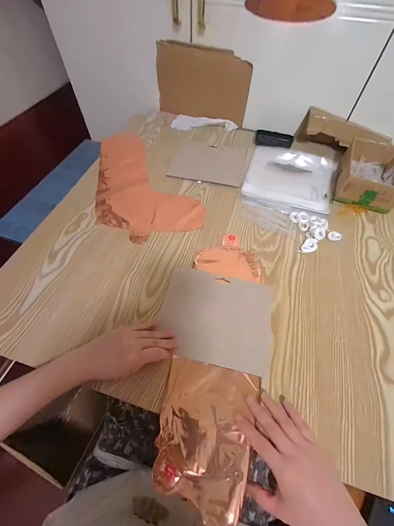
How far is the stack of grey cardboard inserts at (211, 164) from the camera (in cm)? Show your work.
Endpoints: (174, 157), (245, 169)
Physical size: about 20.0 cm
Size in the image = sqrt((245 - 174)^2 + (169 - 157)^2) = 72 px
Focal length: about 240 px
Depth = focal length * physical size / size in the image = 240 * 20.0 / 72 = 66.7 cm
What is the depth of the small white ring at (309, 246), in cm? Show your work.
Endpoints: (300, 247), (317, 247)
Physical size: about 3.7 cm
Size in the image = 317 - 300 = 17 px
Depth = focal length * physical size / size in the image = 240 * 3.7 / 17 = 52.2 cm
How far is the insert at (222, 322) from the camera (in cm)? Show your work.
Endpoints: (160, 308), (272, 337)
Physical size: about 20.3 cm
Size in the image = sqrt((272 - 160)^2 + (337 - 308)^2) = 116 px
Depth = focal length * physical size / size in the image = 240 * 20.3 / 116 = 42.0 cm
